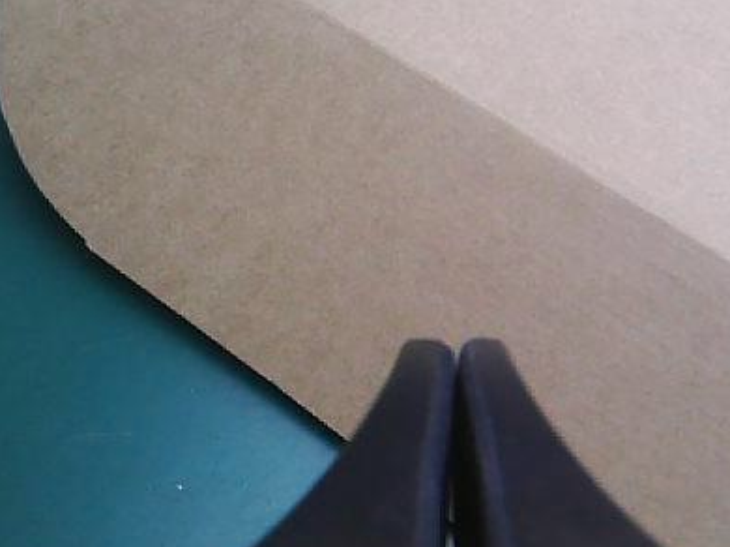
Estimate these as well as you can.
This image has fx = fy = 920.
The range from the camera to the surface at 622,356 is 0.252 metres.
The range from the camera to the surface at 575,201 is 0.266 metres.
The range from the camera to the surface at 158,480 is 0.261 metres.
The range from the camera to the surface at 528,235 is 0.266 metres.
